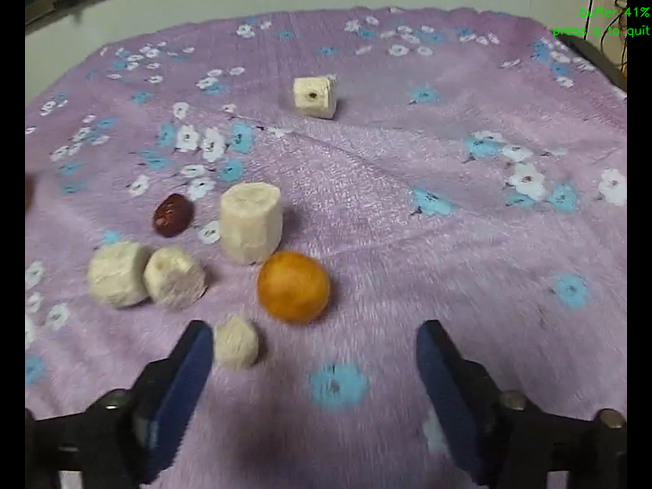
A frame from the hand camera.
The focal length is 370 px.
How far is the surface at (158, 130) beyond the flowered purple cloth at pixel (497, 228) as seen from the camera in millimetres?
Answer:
approximately 93 millimetres
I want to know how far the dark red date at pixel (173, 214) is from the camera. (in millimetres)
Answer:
approximately 197 millimetres
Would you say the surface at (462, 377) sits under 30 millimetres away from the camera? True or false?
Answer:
false
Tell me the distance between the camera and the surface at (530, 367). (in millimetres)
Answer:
approximately 136 millimetres
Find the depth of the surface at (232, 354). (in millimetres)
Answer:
approximately 142 millimetres
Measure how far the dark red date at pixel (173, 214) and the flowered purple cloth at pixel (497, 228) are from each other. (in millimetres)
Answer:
approximately 180 millimetres
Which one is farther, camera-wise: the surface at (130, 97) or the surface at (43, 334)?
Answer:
the surface at (130, 97)
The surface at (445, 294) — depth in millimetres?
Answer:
approximately 164 millimetres
